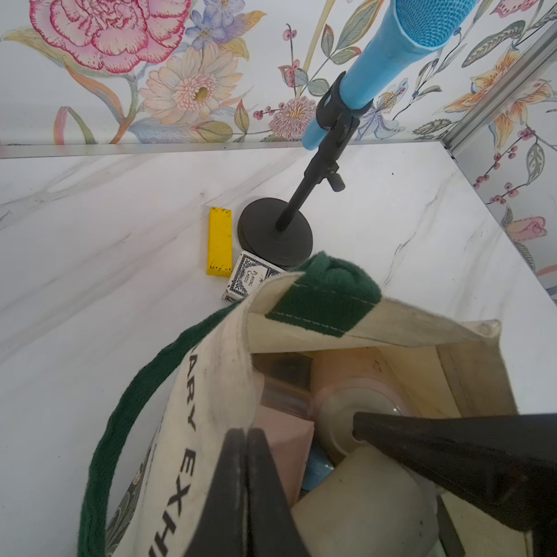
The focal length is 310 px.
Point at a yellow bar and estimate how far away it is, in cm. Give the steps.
Location: (219, 241)
Endpoints: (219, 276), (221, 208)
Apparent span = √((221 − 219)² + (276 − 208)²) = 68 px
Physical span ≈ 9.2 cm
Depth = focal length × physical span ÷ apparent span = 310 × 9.2 ÷ 68 = 41.9 cm
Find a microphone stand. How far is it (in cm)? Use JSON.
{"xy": [276, 230], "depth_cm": 42.8}
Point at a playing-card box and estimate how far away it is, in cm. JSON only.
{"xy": [247, 276], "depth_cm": 38.2}
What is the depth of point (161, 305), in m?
0.355
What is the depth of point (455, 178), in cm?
66.3
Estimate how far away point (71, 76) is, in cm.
36.3
